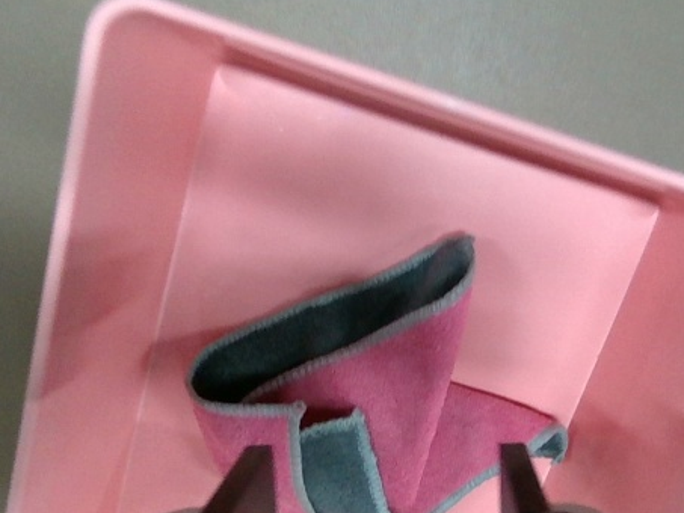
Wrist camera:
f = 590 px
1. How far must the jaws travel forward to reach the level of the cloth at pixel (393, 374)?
About 10.8 cm
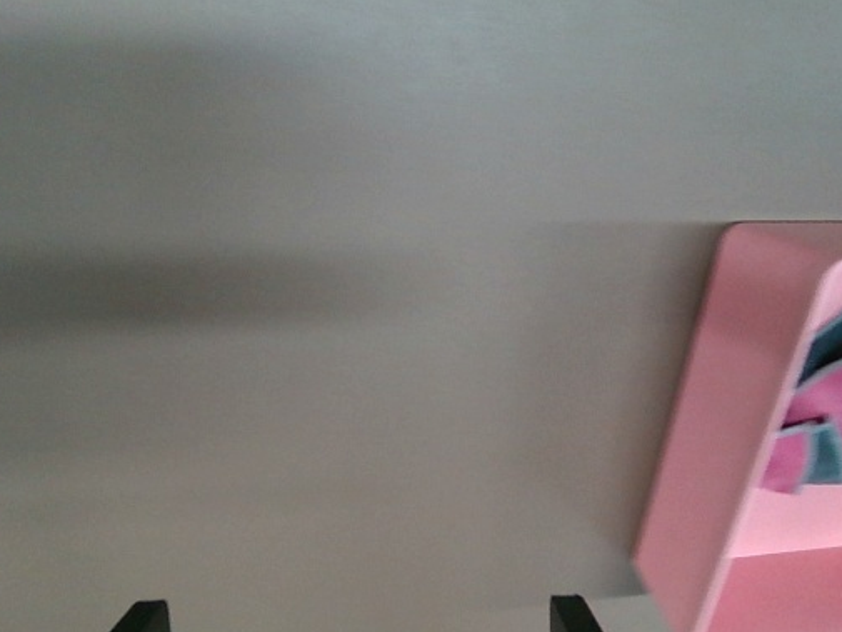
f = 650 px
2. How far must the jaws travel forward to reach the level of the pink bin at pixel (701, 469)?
About 27.6 cm
